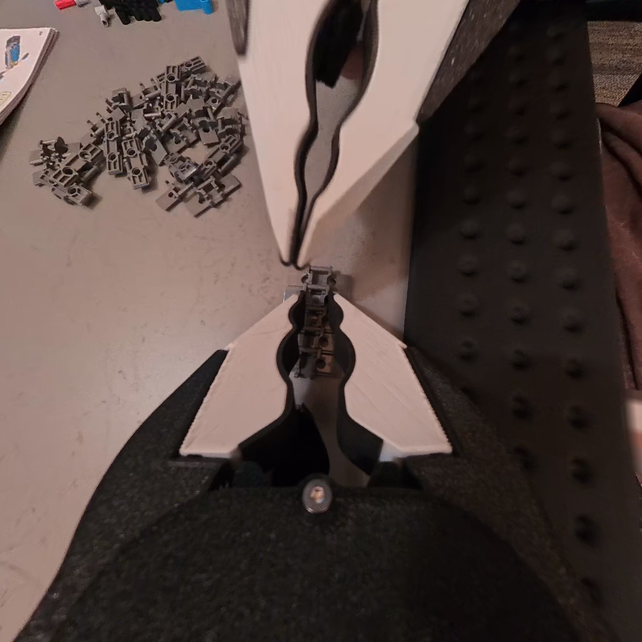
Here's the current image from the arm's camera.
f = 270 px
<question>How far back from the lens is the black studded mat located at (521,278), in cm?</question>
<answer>It's roughly 14 cm from the lens.</answer>
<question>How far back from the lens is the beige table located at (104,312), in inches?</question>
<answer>It's about 7 in away.</answer>
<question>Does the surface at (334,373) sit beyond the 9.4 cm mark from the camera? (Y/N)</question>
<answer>Y</answer>
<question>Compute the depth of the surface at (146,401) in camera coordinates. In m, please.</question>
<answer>Roughly 0.15 m from the viewpoint.</answer>
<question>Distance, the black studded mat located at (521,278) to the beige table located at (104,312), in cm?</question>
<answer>Around 24 cm, point to point.</answer>
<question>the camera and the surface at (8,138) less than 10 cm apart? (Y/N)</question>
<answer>N</answer>
